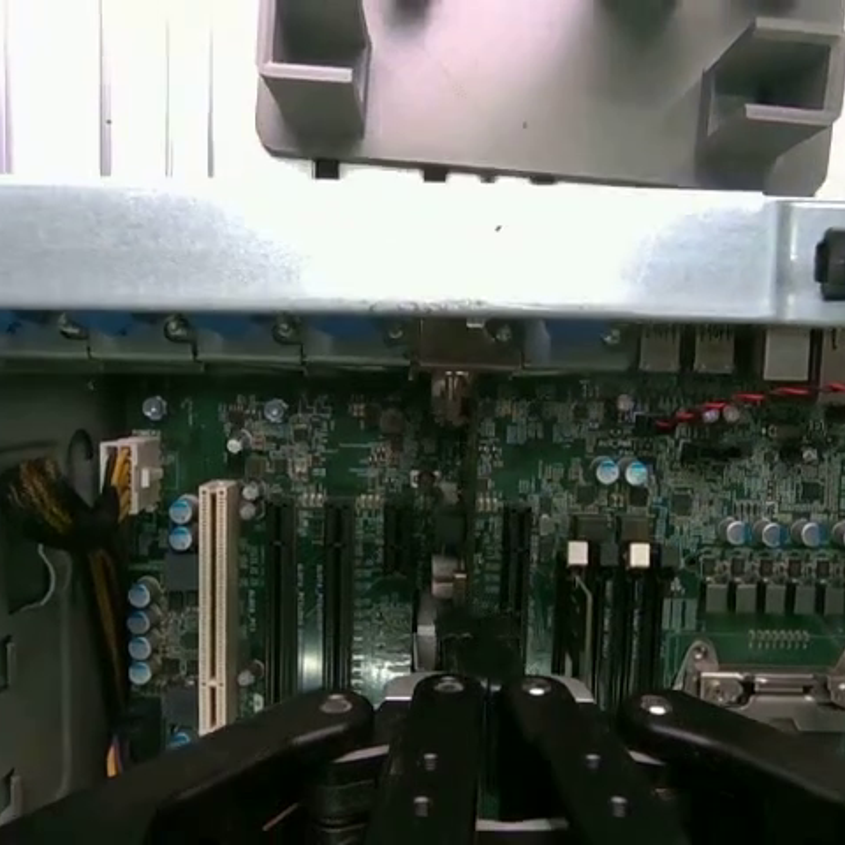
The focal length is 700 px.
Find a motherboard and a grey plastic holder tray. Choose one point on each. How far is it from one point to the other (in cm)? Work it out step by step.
Motherboard: pixel (703, 523), depth ≈ 24.2 cm
Grey plastic holder tray: pixel (636, 92), depth ≈ 24.7 cm
Gap across the image ≈ 15.5 cm
Depth gap = 24.7 − 24.2 = 0.5 cm
Straight-line distance = √(gap across the image² + depth gap²) = √(15.5² + 0.5²) = 15.5 cm
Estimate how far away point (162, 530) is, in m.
0.24
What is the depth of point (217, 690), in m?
0.23
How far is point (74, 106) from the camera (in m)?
0.25
